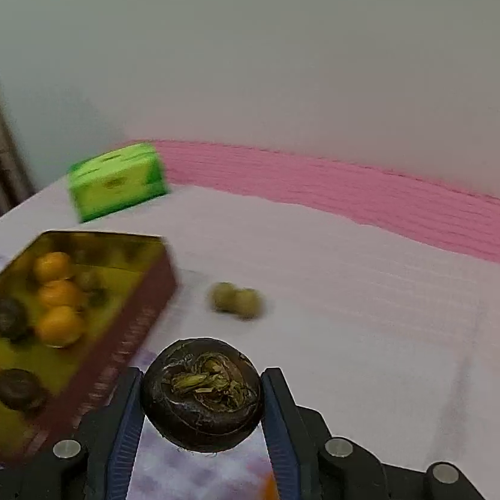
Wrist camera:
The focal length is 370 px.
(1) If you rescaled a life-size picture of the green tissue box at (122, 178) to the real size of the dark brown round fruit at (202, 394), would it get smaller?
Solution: yes
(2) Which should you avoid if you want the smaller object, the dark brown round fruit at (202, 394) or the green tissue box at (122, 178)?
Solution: the green tissue box
